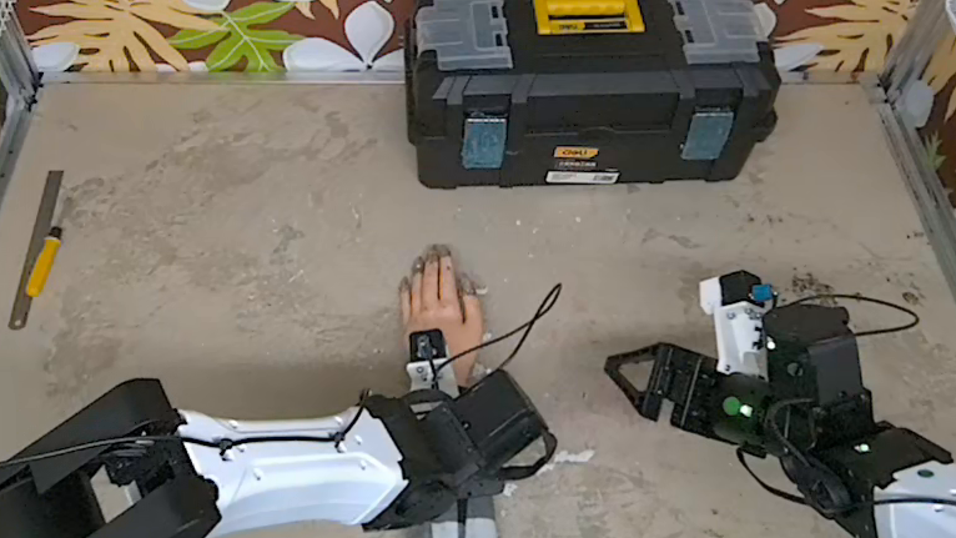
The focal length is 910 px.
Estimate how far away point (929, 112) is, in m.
1.223
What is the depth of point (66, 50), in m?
1.241
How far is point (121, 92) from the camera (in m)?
1.242
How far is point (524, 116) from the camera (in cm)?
99.3
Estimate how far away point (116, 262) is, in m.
1.050
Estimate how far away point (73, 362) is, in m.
0.974
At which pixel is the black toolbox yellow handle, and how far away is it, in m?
(603, 79), 0.990 m
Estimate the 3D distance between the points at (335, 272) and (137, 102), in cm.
40.6
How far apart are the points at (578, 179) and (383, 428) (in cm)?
54.4
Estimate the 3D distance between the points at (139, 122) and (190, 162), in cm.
11.0
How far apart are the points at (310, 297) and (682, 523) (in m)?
0.447
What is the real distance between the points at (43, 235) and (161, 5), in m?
0.334
